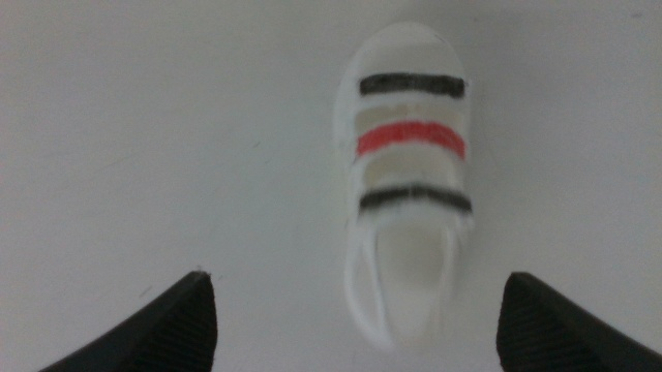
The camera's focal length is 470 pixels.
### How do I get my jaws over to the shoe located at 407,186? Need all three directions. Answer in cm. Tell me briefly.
2.1 cm to the right, 1.5 cm up and 5.5 cm forward to get there.

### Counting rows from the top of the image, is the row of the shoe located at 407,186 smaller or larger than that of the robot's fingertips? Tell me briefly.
The row number is smaller for the shoe located at 407,186.

